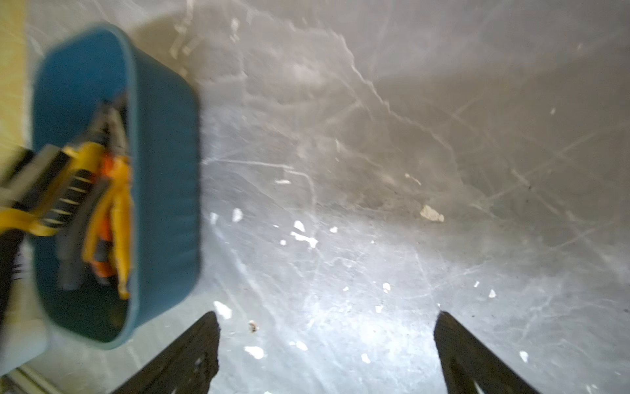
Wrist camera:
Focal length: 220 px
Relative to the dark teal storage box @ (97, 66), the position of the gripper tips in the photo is lower.
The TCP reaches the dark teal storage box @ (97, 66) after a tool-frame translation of 22.6 cm to the left, 9.9 cm up and 18.7 cm forward.
